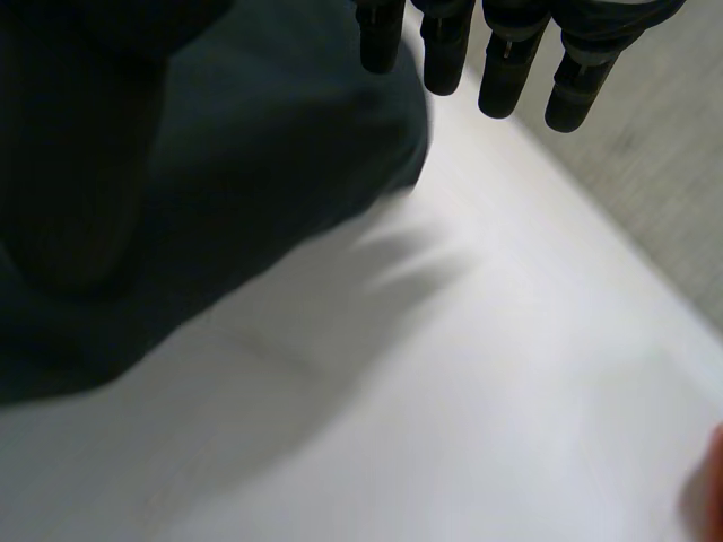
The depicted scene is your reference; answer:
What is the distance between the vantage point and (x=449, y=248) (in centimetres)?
26.9

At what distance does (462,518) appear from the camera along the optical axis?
161 mm

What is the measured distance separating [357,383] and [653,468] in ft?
0.643

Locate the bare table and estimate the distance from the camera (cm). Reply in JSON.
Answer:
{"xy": [475, 395], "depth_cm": 20.4}

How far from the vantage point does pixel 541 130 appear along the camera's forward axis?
559 millimetres

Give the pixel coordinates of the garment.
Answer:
[226,192]

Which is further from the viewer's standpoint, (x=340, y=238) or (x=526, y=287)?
(x=526, y=287)

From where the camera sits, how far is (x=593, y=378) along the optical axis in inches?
10.70

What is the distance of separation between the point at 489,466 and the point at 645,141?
0.468 m

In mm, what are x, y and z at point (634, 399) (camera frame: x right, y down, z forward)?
(179, 85, 285)

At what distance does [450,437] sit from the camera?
181mm

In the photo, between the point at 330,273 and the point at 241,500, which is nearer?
the point at 241,500

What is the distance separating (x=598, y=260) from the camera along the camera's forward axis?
0.414 meters

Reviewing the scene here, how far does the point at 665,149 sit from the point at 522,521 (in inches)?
18.62

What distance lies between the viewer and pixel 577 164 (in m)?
0.543

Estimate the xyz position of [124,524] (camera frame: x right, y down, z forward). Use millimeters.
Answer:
(-57, 63, 108)

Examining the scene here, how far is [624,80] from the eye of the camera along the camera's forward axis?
49.3 cm

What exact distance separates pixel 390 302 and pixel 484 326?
63mm

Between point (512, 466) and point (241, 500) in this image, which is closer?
point (241, 500)
